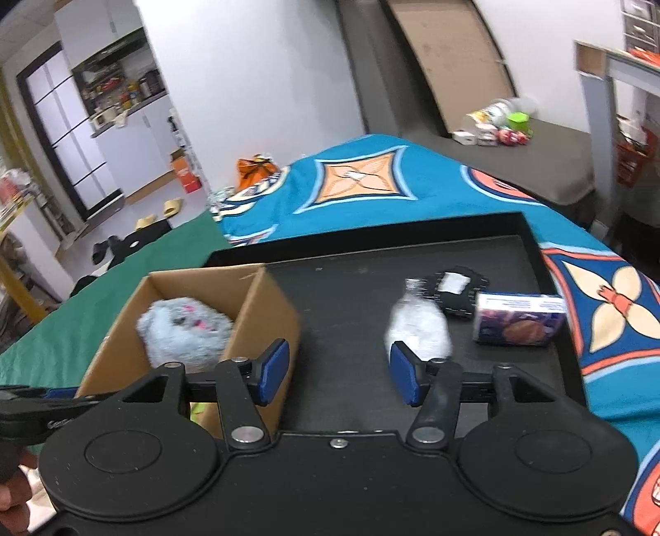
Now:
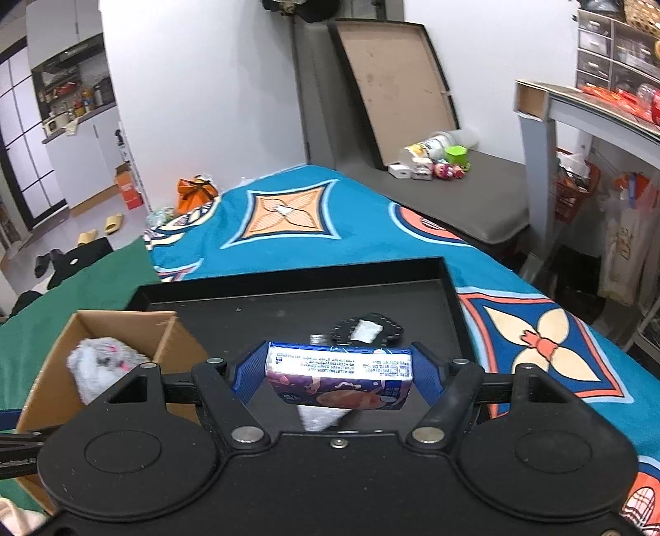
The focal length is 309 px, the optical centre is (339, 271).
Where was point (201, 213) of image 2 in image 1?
[270, 183]
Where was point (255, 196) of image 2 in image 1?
[323, 164]
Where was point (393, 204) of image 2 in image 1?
[464, 167]
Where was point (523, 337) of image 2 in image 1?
[600, 292]
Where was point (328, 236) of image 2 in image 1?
[403, 198]
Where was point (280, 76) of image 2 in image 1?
[331, 54]
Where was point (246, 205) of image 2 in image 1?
[315, 173]
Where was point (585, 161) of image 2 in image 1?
[641, 127]
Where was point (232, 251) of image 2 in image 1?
[307, 215]
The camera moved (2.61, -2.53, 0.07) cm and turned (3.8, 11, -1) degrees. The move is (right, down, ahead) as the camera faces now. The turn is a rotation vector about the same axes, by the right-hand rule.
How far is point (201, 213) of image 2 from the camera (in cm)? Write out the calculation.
In image 1: (270, 183)
Lens distortion: too large to triangulate
Estimated depth ≈ 54.2 cm
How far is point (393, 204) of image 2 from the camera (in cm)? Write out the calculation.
In image 1: (464, 167)
Lens distortion: too large to triangulate
Estimated depth ≈ 47.5 cm
